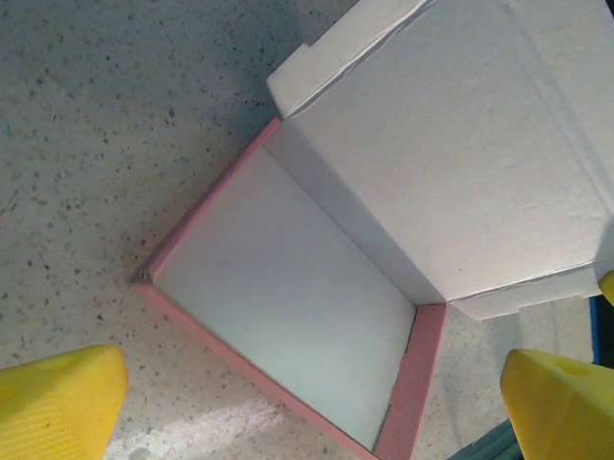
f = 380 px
<question>Depth estimate for the spot at (x=13, y=49), please. Measure in centimeters. Round it. Don't use digits.</question>
<answer>eighteen centimetres</answer>
<question>What distance is the spot at (x=23, y=355) from the camera at (centimeters)? Round it. Don't use digits.</question>
<answer>seventeen centimetres</answer>
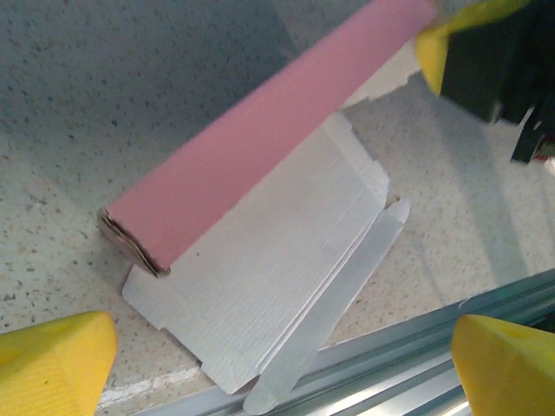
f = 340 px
<question>Depth estimate for the spot at (x=291, y=276), please. Measure in centimeters. Round it. Don't use digits.</question>
<answer>twenty-eight centimetres</answer>
<question>What distance is the spot at (x=415, y=49) from the camera at (centimeters)? Round it. Don't use digits.</question>
<answer>twenty-one centimetres</answer>
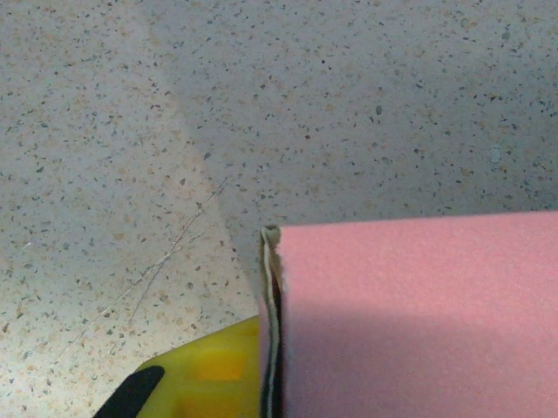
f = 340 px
<question>Depth estimate for the spot at (x=341, y=47), please. Measure in centimeters. Round it. Don't use digits.</question>
<answer>nineteen centimetres</answer>
<question>What distance is the spot at (x=112, y=37) from the camera at (centimeters)? Round it. Don't use digits.</question>
<answer>twenty centimetres</answer>
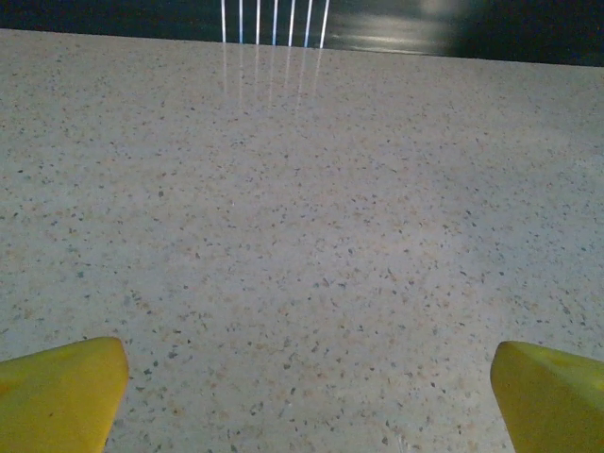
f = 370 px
<question>Depth estimate for the spot at (x=266, y=299), please. Measure in centimeters. Round it. Don't use digits.</question>
<answer>twenty centimetres</answer>
<question>What distance is the spot at (x=512, y=30) from the camera at (centimeters)? Round it. Don't use digits.</question>
<answer>forty-five centimetres</answer>
